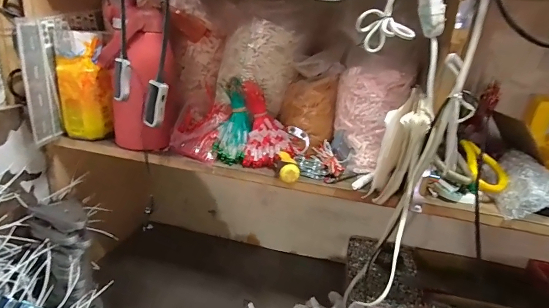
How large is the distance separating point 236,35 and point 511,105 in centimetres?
49.2

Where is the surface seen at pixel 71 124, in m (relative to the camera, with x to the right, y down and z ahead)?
(-0.322, -0.047, 0.543)

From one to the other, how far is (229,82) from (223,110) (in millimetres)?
46

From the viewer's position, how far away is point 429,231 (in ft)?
2.346

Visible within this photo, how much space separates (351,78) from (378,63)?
0.043m

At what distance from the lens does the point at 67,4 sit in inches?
26.27

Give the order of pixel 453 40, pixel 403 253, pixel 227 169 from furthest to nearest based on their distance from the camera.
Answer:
pixel 403 253 > pixel 227 169 > pixel 453 40

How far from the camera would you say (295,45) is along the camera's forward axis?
21.32 inches

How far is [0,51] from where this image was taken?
0.516 m

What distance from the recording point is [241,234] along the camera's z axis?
0.827m

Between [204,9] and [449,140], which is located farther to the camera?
[204,9]

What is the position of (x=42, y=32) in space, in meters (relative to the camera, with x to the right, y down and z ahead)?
(-0.337, -0.176, 0.498)

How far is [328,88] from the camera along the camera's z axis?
54.6 cm

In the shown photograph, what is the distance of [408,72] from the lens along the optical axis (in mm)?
510

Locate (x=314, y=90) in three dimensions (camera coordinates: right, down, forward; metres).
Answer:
(0.064, -0.101, 0.544)

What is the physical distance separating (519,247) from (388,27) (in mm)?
980

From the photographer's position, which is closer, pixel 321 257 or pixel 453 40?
pixel 453 40

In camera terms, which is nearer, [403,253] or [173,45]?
[173,45]

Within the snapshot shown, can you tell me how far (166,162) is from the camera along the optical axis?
535mm

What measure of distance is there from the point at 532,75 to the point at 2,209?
0.878 m

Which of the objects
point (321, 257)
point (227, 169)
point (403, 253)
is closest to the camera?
point (227, 169)

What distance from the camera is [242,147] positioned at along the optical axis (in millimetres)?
519

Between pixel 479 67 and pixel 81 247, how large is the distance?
733 mm
